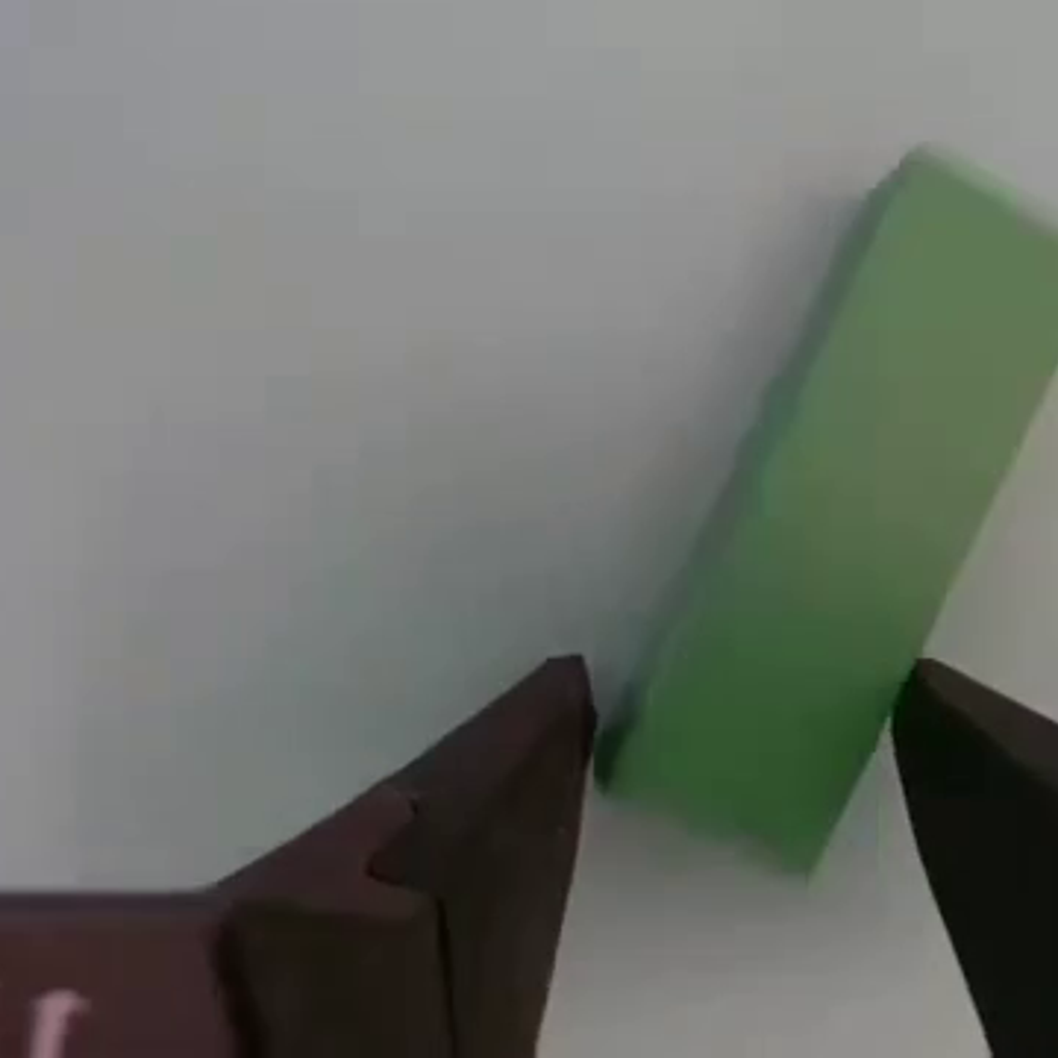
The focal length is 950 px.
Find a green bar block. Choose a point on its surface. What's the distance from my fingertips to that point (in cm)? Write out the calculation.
Where the fingertips would meet: at (737, 693), depth ≈ 10.9 cm
Green bar block: at (944, 321), depth ≈ 9.4 cm
Forward = object depth - fingertip depth = 9.4 - 10.9 = -1.5 cm
Right of the fingertips ≈ 1.9 cm
Down from the fingertips ≈ -4.0 cm
Total distance = √(forward² + right² + down²) = √((-1.5)² + 1.9² + (-4.0)²) = 4.7 cm
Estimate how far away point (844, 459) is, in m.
0.10
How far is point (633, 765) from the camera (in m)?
0.10
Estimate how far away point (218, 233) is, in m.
0.10
